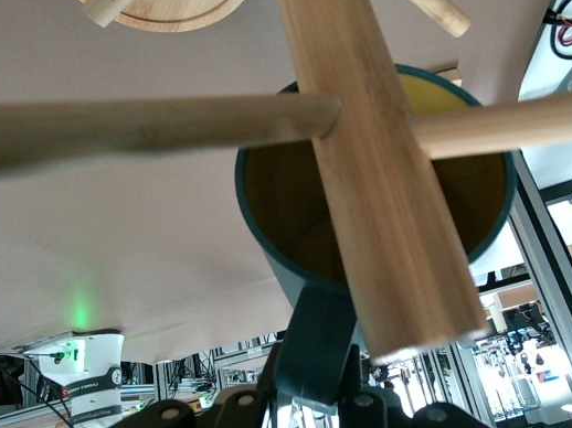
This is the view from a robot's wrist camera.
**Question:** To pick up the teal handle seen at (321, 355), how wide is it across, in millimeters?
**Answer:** 19 millimeters

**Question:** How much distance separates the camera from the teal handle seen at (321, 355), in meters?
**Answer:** 0.121 meters

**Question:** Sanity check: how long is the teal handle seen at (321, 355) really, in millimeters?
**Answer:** 31 millimeters

